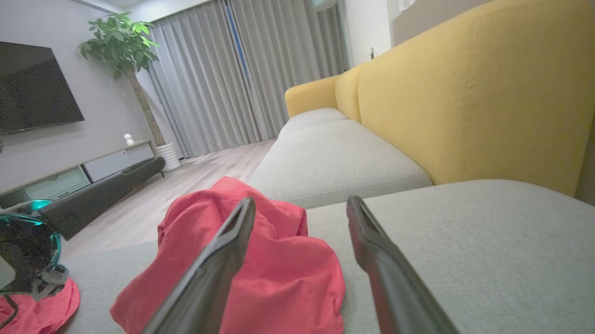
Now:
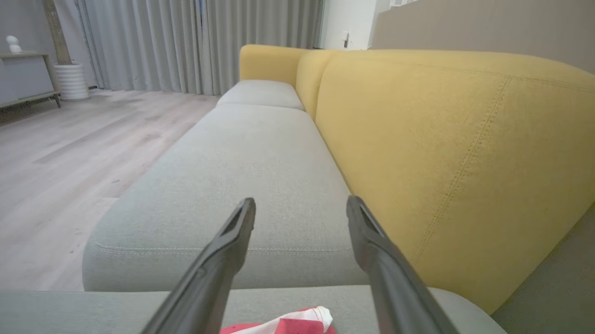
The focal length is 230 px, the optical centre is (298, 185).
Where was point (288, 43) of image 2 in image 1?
[322, 76]
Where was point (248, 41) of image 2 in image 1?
[288, 86]
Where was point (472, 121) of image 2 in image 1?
[459, 55]
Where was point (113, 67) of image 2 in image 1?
[193, 140]
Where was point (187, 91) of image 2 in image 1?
[249, 142]
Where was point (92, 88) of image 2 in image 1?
[181, 159]
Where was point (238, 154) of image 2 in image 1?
[308, 150]
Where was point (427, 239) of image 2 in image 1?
[463, 148]
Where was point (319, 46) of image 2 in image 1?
[349, 67]
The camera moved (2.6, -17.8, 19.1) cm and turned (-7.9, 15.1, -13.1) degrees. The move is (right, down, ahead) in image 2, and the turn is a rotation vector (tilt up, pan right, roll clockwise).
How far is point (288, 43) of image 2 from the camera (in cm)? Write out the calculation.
Match in image 1: (322, 76)
Lens distortion: small
Without the rotation = (322, 76) rotated by (7.9, -15.1, 13.1) degrees = (291, 37)
Disparity in y = 37 − 43 = -6 px, too small to triangulate
Depth by eye ≈ 289.8 cm
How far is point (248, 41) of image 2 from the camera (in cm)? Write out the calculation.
Match in image 1: (288, 86)
Lens distortion: small
Without the rotation = (288, 86) rotated by (7.9, -15.1, 13.1) degrees = (252, 34)
Disparity in y = 34 − 41 = -7 px, too small to triangulate
Depth by eye ≈ 285.1 cm
